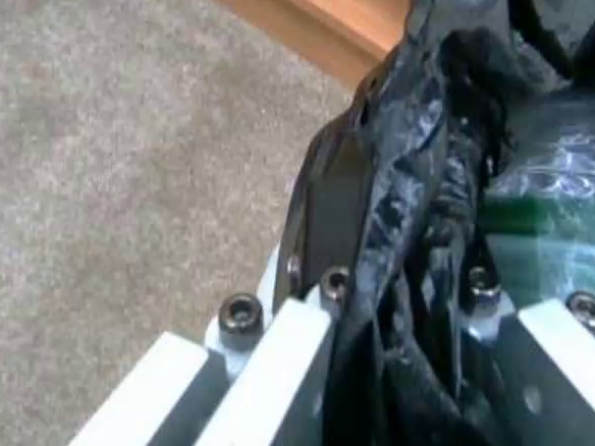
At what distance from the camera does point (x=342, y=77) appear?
22.3 in

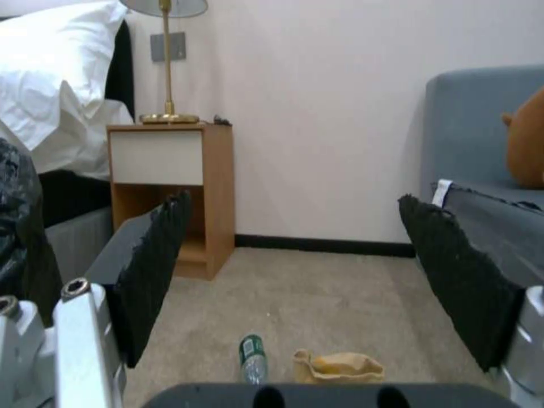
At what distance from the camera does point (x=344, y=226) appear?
49.9 in

